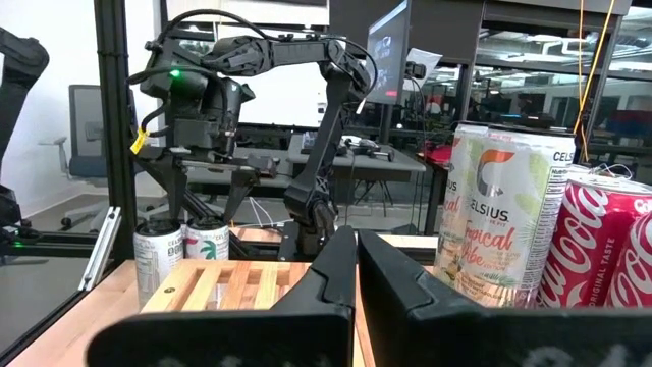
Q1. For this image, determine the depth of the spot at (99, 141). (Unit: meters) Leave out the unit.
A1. 2.881

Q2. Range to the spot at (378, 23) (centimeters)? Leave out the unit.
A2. 132.7

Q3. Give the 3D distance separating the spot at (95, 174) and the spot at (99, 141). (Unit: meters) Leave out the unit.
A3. 0.300

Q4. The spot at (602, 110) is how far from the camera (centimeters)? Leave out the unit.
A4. 378.3

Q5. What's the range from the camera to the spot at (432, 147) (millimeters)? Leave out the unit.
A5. 2664

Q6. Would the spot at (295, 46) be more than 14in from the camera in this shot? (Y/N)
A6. Y

